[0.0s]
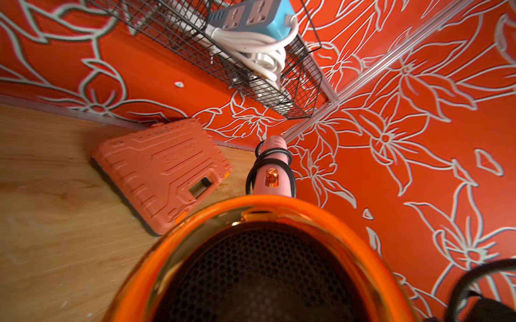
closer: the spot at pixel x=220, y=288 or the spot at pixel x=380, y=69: spot at pixel x=220, y=288
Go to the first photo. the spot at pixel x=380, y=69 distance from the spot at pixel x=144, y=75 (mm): 802
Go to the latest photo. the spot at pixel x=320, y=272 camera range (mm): 71
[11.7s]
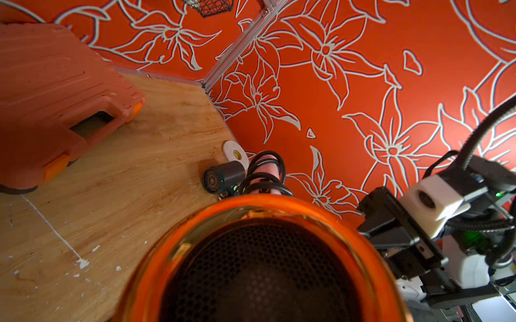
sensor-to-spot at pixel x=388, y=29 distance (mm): 584
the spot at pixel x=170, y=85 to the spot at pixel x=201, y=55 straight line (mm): 159
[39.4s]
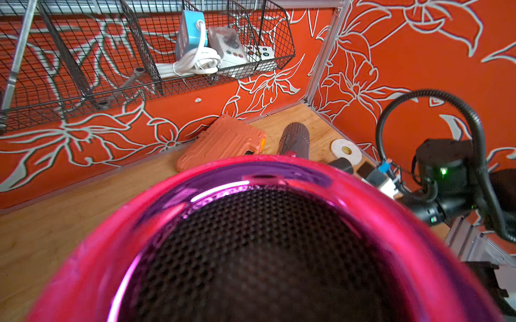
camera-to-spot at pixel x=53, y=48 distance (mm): 320
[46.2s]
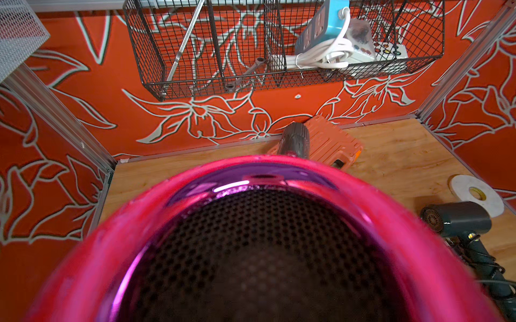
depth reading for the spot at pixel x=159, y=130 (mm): 519
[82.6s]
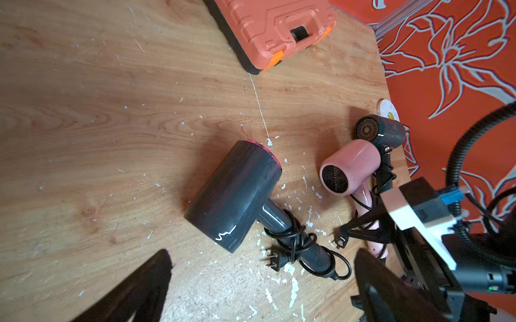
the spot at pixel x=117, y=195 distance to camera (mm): 196
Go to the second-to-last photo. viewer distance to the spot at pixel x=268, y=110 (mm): 560
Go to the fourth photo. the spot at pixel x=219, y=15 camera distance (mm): 363
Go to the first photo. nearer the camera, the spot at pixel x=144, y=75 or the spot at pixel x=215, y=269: spot at pixel x=215, y=269
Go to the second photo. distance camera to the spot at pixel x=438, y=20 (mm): 538
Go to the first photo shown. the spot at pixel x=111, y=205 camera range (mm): 319
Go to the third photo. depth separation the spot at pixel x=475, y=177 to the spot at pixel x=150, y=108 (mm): 250
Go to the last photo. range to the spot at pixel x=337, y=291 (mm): 339
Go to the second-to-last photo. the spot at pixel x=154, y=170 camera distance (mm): 551
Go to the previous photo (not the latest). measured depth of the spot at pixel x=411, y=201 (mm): 516
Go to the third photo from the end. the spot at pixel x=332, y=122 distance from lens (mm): 913
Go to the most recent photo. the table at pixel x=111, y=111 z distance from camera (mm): 206
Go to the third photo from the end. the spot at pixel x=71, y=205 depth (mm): 461
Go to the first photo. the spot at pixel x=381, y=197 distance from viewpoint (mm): 685
